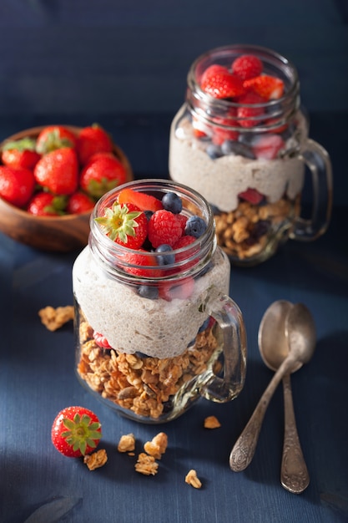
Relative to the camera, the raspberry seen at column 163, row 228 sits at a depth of 632 mm.
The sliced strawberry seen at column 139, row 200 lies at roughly 654 mm from the camera.
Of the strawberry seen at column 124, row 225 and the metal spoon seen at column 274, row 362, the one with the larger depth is the metal spoon.
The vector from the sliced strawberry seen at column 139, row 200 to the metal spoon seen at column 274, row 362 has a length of 138 mm.
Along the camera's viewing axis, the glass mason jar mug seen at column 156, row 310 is 629 mm out.
